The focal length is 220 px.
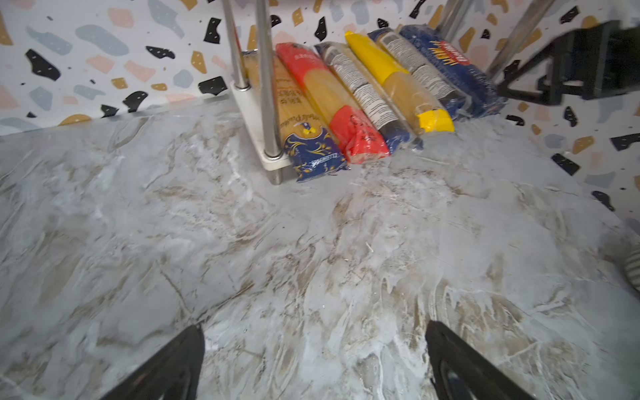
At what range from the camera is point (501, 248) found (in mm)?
376

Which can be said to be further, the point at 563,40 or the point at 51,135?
the point at 51,135

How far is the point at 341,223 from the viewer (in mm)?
364

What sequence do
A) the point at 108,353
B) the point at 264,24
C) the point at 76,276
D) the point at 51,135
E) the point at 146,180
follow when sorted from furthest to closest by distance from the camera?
the point at 51,135, the point at 146,180, the point at 76,276, the point at 108,353, the point at 264,24

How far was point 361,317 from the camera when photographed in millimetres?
293

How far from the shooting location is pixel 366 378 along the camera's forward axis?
0.259 metres

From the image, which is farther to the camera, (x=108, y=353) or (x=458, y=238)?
(x=458, y=238)

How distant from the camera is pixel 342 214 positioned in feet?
1.228

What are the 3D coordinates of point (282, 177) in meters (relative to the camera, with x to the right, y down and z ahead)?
(-0.065, -0.035, 0.388)

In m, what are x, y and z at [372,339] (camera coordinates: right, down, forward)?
(0.068, 0.168, 0.281)

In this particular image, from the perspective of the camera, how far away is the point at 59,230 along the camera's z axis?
1.010 feet

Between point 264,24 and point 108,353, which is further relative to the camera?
point 108,353

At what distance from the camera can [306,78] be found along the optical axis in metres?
0.382

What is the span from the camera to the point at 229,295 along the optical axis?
11.39 inches

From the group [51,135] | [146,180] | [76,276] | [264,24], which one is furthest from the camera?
[51,135]

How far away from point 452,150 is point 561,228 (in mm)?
226

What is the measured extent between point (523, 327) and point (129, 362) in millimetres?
510

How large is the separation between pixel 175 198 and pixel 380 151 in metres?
0.326

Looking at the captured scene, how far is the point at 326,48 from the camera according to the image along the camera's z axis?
0.449 meters

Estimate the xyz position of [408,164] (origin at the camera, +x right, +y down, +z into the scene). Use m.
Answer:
(0.175, -0.064, 0.450)

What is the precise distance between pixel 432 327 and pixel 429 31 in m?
0.597

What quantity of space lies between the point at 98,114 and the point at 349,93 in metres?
0.481

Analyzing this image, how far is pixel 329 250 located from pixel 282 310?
103mm
